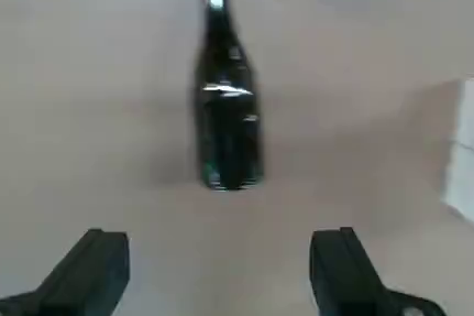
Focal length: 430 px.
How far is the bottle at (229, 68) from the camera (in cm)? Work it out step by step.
True span ≈ 6.8 cm
Endpoints: (195, 71), (250, 67)
Apparent span = √((250 − 195)² + (71 − 67)²) = 55 px
Depth = focal length × true span / apparent span = 430 × 6.8 / 55 = 53.2 cm
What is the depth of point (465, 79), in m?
0.636
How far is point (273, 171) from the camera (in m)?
0.621
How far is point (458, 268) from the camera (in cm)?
69.9
